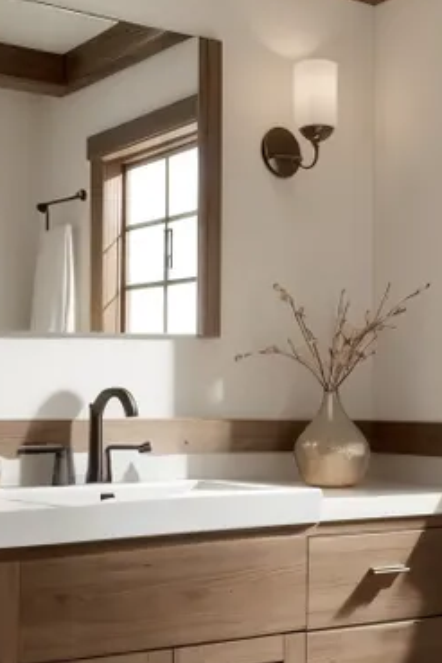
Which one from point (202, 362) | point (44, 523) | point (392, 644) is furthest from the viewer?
point (202, 362)

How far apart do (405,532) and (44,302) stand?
37.5 inches

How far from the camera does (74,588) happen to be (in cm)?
209

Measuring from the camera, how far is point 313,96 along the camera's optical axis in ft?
9.90

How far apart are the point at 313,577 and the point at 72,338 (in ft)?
2.62

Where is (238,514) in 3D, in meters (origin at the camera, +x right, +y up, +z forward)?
(0.03, -0.35, 2.27)

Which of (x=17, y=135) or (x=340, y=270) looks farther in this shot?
(x=340, y=270)

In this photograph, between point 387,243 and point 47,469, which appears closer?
point 47,469

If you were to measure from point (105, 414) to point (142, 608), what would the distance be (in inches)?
27.2

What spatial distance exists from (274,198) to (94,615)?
1.36 metres

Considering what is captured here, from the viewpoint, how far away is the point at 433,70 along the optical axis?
10.2ft

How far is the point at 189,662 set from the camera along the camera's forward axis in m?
2.21

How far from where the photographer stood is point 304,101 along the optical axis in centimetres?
302

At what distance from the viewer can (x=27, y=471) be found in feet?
8.65

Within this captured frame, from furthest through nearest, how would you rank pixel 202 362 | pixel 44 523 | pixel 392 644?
pixel 202 362, pixel 392 644, pixel 44 523

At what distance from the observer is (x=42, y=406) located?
269 cm

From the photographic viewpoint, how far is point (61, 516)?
6.75ft

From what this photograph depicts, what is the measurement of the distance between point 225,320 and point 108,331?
0.35 meters

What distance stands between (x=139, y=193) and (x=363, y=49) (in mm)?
862

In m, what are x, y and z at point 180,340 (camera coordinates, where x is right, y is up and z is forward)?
(-0.10, -0.02, 2.91)

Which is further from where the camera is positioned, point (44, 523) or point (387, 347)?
point (387, 347)

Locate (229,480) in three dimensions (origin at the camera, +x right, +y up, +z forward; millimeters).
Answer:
(20, -369, 2908)

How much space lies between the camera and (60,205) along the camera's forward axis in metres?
2.73
